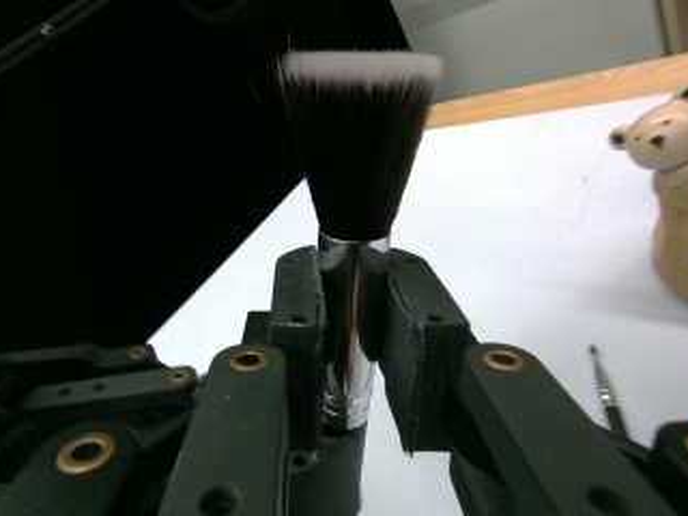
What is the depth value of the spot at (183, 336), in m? ~0.46 m.
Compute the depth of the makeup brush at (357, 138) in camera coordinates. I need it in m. ~0.07 m.
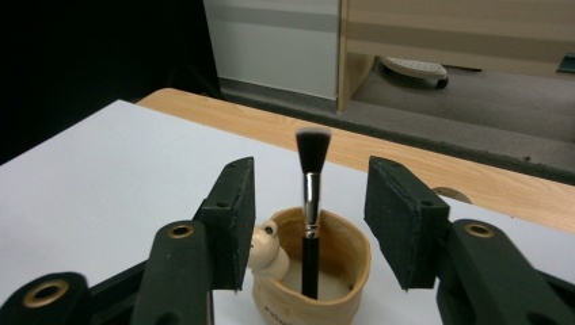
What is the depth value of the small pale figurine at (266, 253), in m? ~0.17 m.
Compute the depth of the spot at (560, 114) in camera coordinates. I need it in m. ~1.45 m.
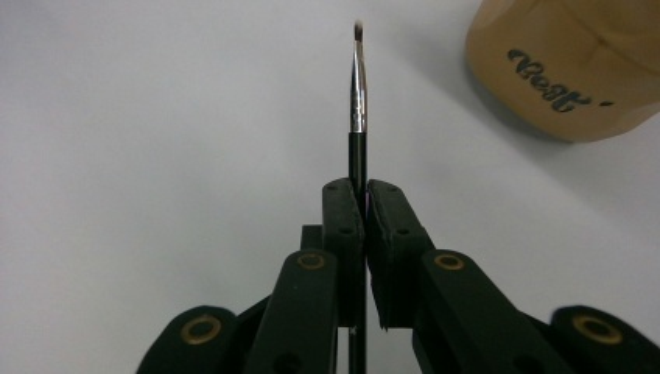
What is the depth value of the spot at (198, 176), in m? ~0.16 m.
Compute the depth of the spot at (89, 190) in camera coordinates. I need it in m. ~0.16 m.
